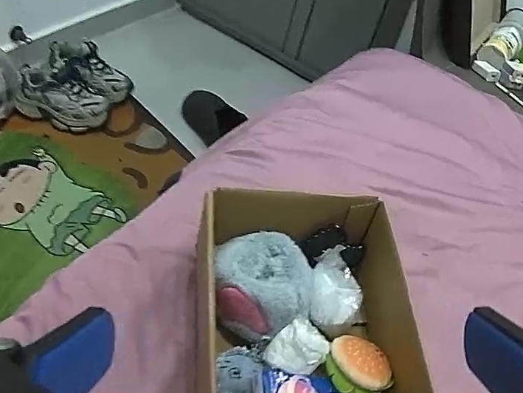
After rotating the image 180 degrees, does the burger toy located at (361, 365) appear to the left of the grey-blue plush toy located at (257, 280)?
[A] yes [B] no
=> [A] yes
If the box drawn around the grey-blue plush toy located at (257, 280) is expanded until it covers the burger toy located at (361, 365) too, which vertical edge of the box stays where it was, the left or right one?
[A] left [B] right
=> [A] left
